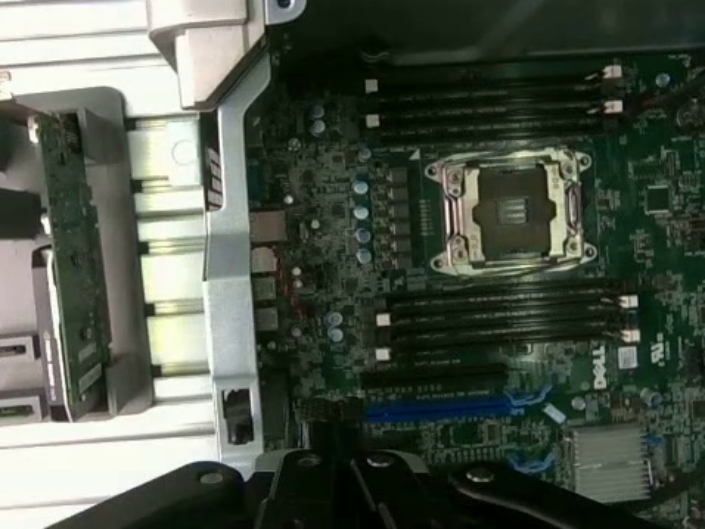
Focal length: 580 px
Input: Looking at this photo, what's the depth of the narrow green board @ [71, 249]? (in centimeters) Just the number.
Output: 29
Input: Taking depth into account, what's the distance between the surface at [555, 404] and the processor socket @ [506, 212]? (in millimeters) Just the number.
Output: 123
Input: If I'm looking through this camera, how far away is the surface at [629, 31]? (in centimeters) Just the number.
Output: 32
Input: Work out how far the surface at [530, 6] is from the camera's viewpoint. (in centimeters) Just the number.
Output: 27
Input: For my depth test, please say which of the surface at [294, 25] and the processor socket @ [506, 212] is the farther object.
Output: processor socket @ [506, 212]
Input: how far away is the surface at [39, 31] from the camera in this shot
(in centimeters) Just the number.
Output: 34
